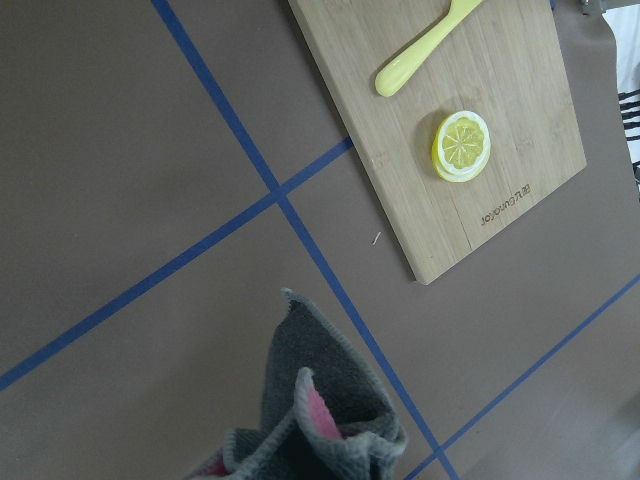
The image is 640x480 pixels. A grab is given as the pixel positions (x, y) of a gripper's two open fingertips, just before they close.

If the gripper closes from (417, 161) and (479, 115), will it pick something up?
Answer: Yes

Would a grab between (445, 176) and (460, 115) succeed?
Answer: No

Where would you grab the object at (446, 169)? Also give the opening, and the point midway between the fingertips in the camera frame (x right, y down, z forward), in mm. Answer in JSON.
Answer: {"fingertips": [[444, 190], [462, 100]], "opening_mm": 84, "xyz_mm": [125, -90, 438]}

